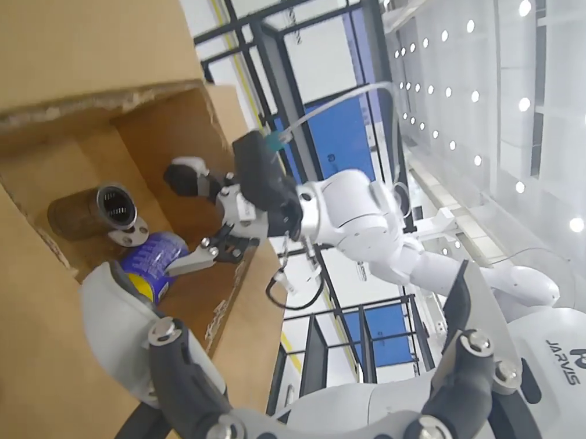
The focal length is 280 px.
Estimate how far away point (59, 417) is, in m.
0.118
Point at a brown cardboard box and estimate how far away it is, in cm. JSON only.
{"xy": [88, 89], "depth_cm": 18.3}
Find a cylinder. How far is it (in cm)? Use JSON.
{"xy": [103, 208], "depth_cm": 27.7}
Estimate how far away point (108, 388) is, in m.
0.153
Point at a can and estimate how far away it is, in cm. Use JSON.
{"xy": [145, 264], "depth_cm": 33.3}
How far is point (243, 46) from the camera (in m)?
1.063
